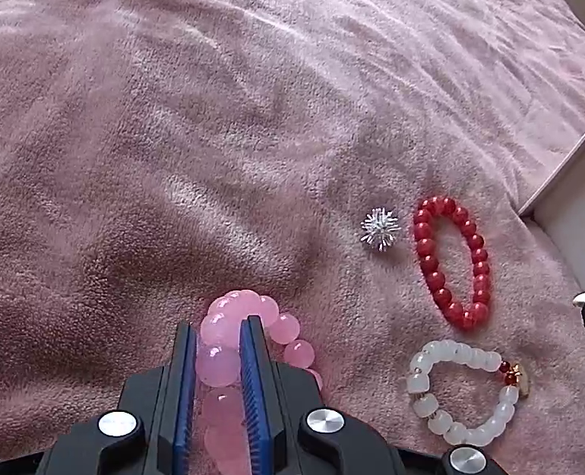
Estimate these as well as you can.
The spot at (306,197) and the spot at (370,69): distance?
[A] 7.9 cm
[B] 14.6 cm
B
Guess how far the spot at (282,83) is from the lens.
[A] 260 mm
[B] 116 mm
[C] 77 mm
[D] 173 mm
A
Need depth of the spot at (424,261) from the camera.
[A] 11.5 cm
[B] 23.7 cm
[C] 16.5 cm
B
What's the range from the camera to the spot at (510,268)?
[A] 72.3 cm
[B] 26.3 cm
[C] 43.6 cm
B
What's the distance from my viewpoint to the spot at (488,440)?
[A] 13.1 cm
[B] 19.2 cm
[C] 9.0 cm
B
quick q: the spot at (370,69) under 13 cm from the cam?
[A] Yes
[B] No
B
